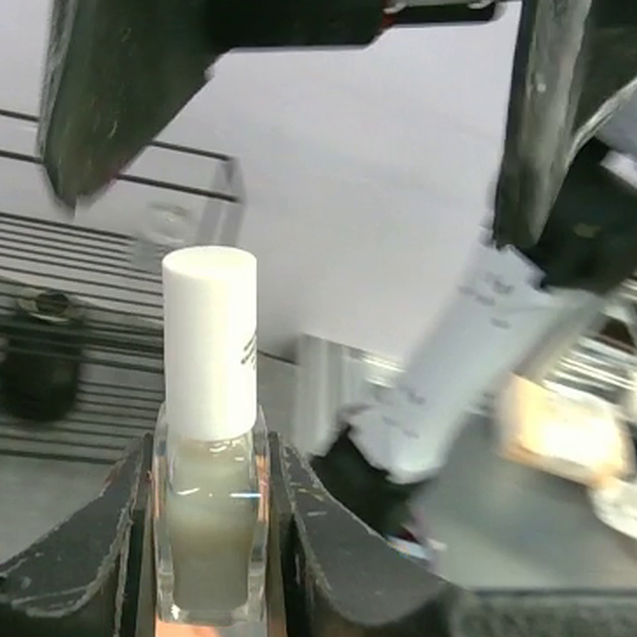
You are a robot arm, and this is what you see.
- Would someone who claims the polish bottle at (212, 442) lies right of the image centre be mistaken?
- Yes.
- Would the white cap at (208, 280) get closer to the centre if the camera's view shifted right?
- No.
